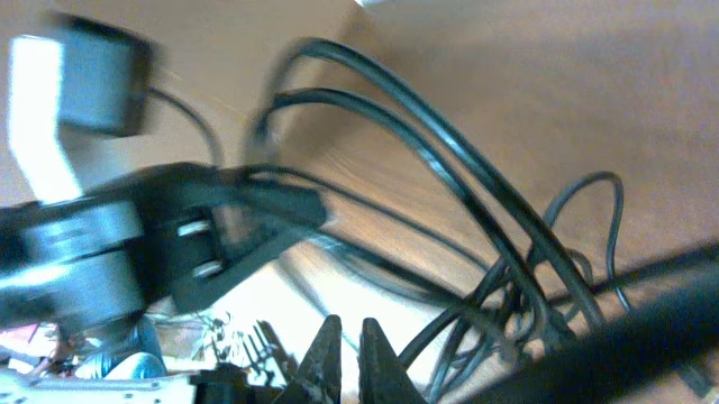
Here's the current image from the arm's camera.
Does the surface at (x=560, y=144) lie farther from the camera than the surface at (x=700, y=251)?
A: No B: Yes
B: Yes
distance from the surface at (x=242, y=285) to the surface at (x=595, y=199)?
A: 1330 millimeters B: 2502 millimeters C: 376 millimeters D: 707 millimeters
D: 707 millimeters
Depth reading at the surface at (x=595, y=199)?
A: 105 millimeters B: 349 millimeters C: 234 millimeters D: 156 millimeters
B: 349 millimeters
How far from the camera would you say the surface at (x=260, y=293) is?
A: 748 millimeters B: 1474 millimeters
A: 748 millimeters
